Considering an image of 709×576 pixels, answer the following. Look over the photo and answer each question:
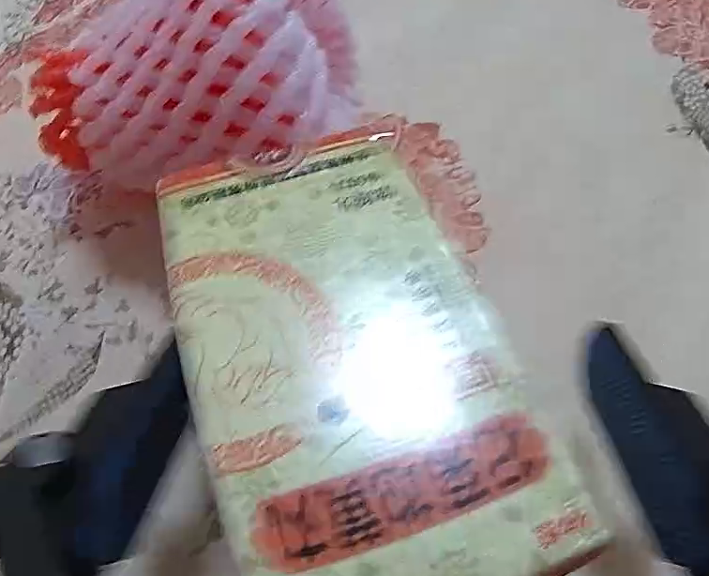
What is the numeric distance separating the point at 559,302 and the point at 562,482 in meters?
0.08

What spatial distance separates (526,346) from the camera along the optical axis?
5.78 inches

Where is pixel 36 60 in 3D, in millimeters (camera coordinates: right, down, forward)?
(-153, -99, 227)

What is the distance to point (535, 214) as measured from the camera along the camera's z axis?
0.17 metres

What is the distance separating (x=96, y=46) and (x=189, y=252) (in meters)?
0.08

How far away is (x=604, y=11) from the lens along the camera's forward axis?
229mm

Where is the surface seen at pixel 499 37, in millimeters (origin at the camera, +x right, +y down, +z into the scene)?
(60, -103, 219)

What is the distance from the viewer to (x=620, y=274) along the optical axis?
0.16 metres

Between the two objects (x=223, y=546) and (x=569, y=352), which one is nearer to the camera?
(x=223, y=546)

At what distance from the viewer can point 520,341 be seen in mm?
148

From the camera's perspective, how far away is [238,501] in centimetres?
7.9

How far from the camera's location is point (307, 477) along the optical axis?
8.1 cm

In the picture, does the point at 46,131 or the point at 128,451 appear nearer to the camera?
the point at 128,451

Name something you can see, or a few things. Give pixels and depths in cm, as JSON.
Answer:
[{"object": "yellow-green cardboard box", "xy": [383, 402], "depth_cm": 8.8}]

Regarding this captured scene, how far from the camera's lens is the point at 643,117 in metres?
0.19

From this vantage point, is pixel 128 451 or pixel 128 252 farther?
pixel 128 252

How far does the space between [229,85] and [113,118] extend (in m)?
0.04

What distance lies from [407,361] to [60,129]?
0.12 m
